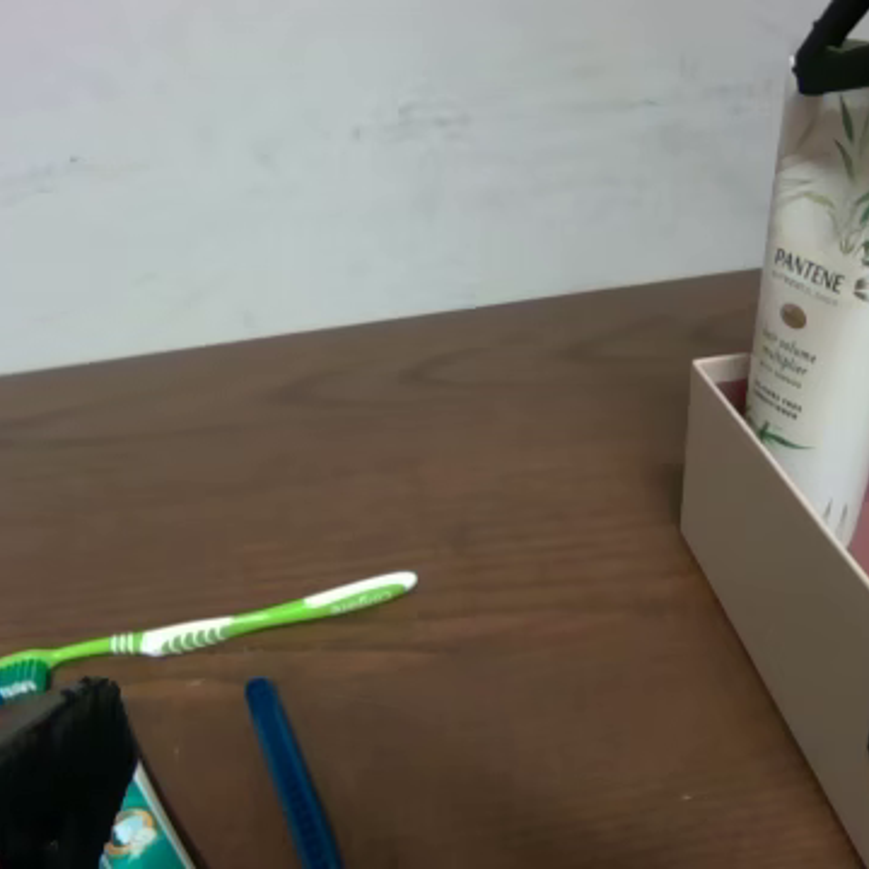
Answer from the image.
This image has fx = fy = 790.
Distance from the fingertips to the toothbrush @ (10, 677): 29.6 centimeters.
